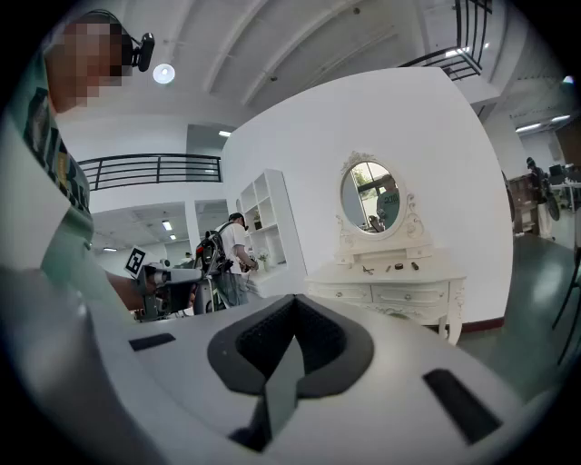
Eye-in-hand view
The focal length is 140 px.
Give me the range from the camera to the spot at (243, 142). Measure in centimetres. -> 236.5 cm
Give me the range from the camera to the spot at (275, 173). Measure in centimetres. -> 162.3 cm
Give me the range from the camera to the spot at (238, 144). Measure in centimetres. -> 253.9 cm
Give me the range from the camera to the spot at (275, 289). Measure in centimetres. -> 130.2 cm
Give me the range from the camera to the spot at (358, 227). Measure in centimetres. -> 110.3 cm
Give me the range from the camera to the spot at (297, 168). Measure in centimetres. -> 148.8 cm
